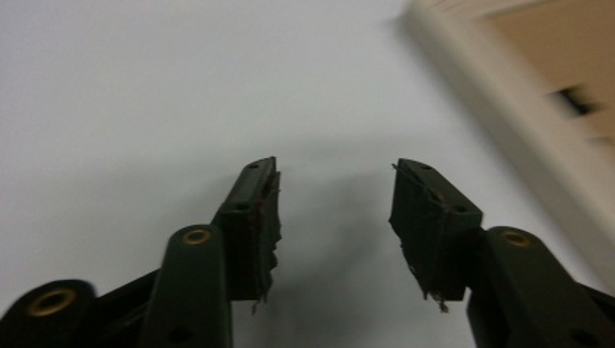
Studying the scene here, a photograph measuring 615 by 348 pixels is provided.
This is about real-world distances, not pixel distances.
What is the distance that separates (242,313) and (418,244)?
8.3 centimetres

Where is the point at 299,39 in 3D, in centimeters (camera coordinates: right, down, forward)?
(-0.5, -8.3, 19.3)

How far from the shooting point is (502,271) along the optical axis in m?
0.062

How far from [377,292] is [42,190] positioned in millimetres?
163

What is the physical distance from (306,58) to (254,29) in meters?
0.039

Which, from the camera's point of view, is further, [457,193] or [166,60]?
[166,60]

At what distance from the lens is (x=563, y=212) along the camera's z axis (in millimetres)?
146

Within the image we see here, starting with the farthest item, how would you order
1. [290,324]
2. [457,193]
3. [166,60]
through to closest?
1. [166,60]
2. [290,324]
3. [457,193]

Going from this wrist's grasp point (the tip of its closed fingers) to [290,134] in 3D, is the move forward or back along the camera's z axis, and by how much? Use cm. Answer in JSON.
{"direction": "forward", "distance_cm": 5.3}

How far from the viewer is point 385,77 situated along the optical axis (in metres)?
0.184

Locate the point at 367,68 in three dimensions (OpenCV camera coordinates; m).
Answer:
(0.036, -0.063, 0.186)

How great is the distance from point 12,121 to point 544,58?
295 millimetres

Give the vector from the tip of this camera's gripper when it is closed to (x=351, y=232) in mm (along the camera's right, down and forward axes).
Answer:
(11, 20, 34)

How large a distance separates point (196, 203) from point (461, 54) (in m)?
0.161

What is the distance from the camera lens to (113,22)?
19.5 centimetres

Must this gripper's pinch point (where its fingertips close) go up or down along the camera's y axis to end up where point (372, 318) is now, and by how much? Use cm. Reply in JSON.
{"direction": "down", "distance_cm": 5.4}

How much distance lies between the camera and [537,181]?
15.4 cm

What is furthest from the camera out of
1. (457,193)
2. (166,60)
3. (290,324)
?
(166,60)

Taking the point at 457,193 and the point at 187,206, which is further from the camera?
the point at 187,206

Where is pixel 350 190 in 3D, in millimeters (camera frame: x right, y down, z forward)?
(21, 8, 155)

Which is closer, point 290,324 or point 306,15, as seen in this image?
point 290,324

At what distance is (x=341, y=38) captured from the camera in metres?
0.195

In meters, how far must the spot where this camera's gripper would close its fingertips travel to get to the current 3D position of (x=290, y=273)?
0.047

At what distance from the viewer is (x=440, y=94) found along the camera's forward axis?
18.1 cm

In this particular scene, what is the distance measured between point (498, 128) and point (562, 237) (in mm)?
60

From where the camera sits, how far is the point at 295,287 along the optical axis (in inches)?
5.37

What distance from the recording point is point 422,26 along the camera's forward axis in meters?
0.190
